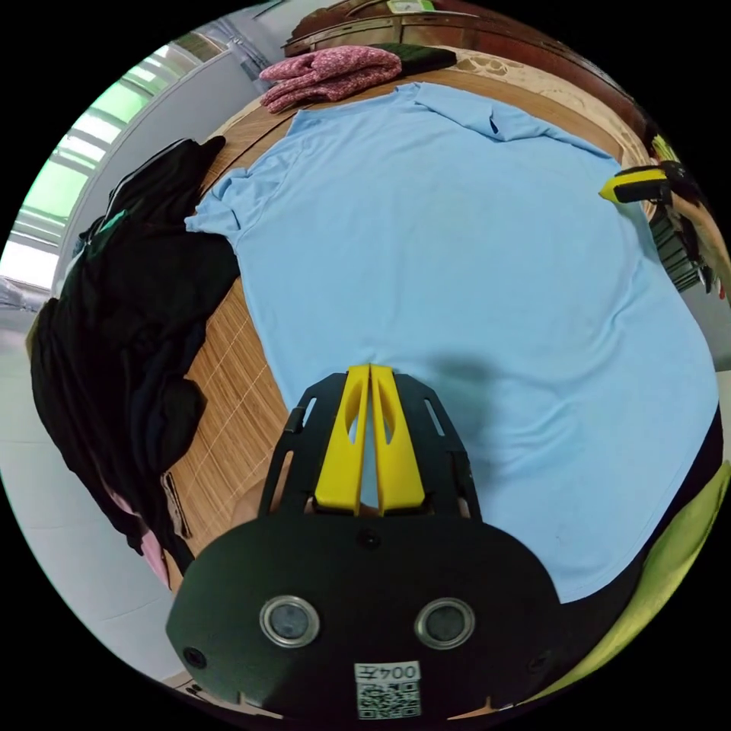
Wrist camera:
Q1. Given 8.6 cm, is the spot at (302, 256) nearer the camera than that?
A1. no

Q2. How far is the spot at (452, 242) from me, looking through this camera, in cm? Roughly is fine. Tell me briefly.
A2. It's roughly 17 cm from the lens.

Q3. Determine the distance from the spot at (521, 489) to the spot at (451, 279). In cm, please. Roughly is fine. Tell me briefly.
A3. Estimated: 20 cm.

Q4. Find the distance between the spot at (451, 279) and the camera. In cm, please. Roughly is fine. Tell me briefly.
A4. It's roughly 17 cm from the lens.

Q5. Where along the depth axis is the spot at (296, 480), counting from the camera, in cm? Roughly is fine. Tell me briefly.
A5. 7 cm from the camera.

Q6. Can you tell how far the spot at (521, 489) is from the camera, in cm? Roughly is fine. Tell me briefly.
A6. Looks like 14 cm.

